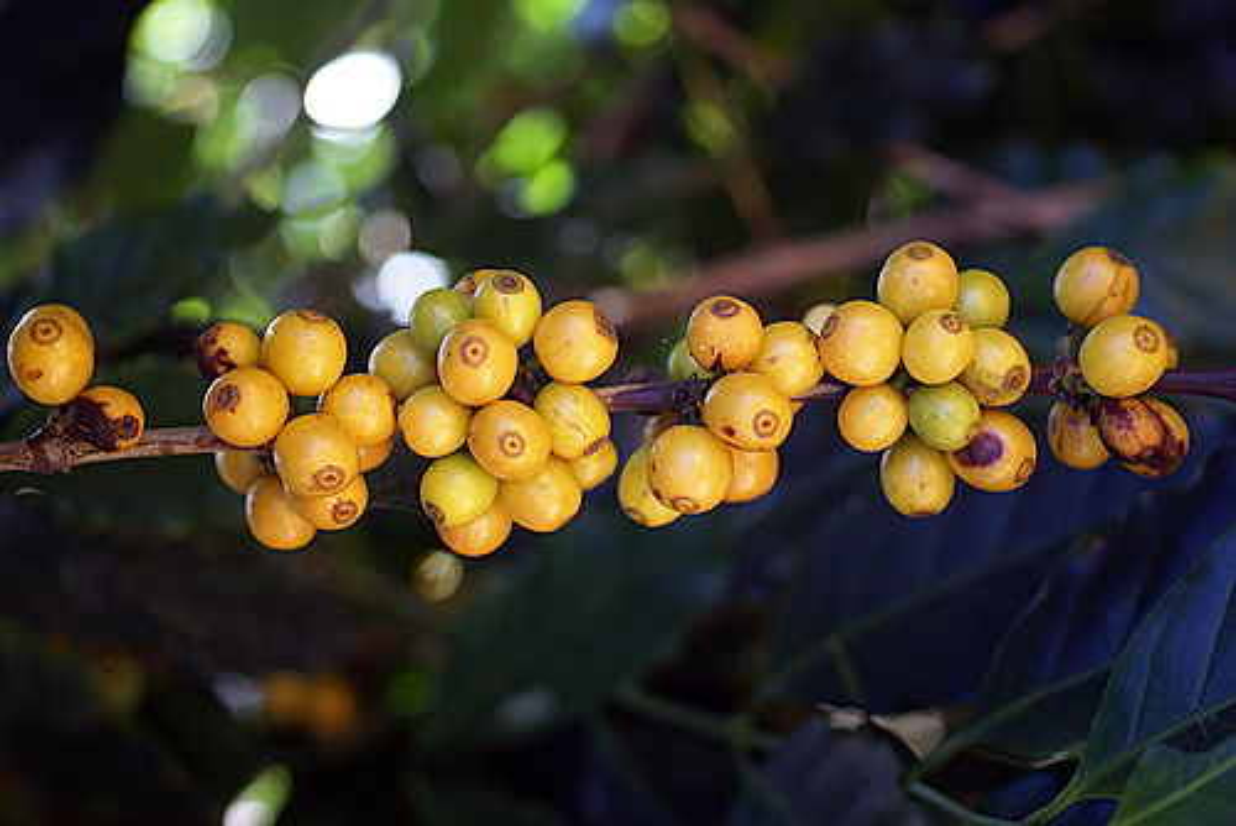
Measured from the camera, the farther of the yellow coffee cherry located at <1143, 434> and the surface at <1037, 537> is the surface at <1037, 537>.
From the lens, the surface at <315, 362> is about 16.7 cm away.
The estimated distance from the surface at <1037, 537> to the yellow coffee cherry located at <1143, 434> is 8.2 cm.
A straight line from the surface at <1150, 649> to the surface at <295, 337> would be 14.4 cm long.
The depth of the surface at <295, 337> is 16.6 cm.
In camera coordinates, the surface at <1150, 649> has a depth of 17.6 cm.
